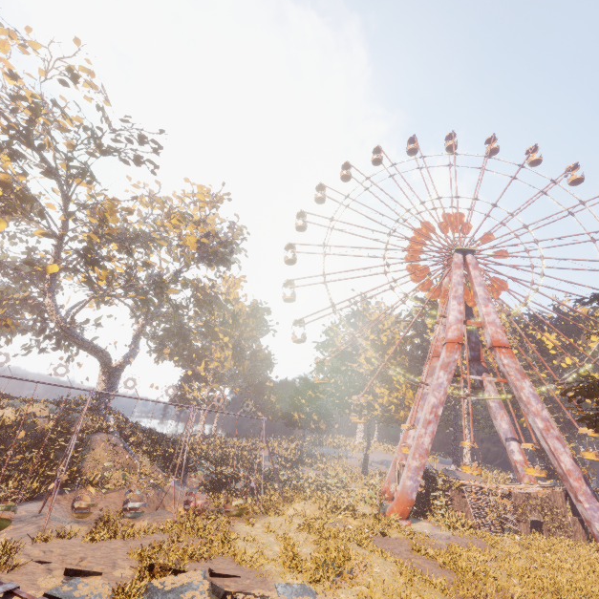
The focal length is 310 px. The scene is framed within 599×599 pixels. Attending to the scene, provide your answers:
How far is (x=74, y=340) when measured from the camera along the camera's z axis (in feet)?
85.6

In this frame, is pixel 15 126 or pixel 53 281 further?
pixel 53 281

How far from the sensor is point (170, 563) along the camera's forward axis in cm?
1164

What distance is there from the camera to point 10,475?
1820 cm

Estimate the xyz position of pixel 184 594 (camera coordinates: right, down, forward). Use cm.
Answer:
(-376, 970, 1007)

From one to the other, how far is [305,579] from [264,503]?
42.2 feet

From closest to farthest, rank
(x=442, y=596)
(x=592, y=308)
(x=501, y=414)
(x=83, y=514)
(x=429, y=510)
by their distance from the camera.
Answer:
(x=442, y=596)
(x=83, y=514)
(x=429, y=510)
(x=501, y=414)
(x=592, y=308)

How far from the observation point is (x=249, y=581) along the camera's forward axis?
467 inches

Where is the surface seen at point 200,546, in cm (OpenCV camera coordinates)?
(-440, 1098, 1359)

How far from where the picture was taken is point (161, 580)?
10596mm

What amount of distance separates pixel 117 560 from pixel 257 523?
910cm

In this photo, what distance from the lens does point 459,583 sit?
13.7m

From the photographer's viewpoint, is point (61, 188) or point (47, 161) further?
point (61, 188)

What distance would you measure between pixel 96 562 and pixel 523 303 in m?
39.8

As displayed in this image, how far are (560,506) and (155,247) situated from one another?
43261mm

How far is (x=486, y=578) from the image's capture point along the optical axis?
1435 cm

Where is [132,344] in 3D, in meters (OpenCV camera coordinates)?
(-18.43, 4.97, 33.81)

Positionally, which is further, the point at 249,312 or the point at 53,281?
the point at 249,312

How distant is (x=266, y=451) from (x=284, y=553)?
128 feet

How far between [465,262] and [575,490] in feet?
73.7

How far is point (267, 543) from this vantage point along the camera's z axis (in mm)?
16085

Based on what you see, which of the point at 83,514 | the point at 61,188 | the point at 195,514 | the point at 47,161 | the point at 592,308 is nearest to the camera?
the point at 83,514

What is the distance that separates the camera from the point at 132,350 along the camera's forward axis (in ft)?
109
